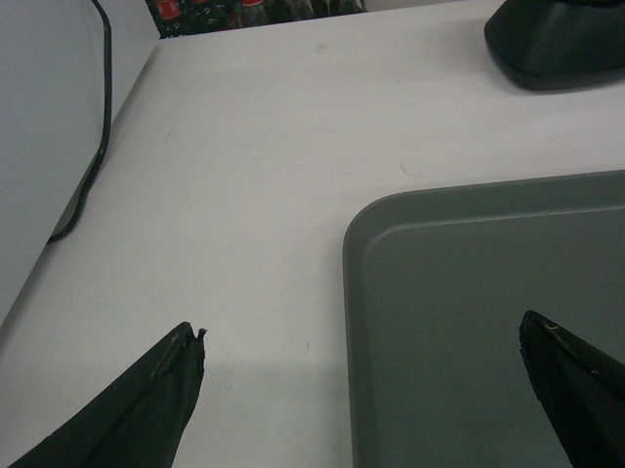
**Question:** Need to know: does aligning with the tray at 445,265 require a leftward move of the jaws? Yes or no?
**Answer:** no

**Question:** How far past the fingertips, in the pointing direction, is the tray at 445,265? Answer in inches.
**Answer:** The forward distance from the fingertips along the gripper's pointing direction to the tray at 445,265 is 3.3 inches.

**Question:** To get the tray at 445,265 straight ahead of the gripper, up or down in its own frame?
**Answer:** For pointing at the tray at 445,265, the required vertical shift in the end effector's frame is down.

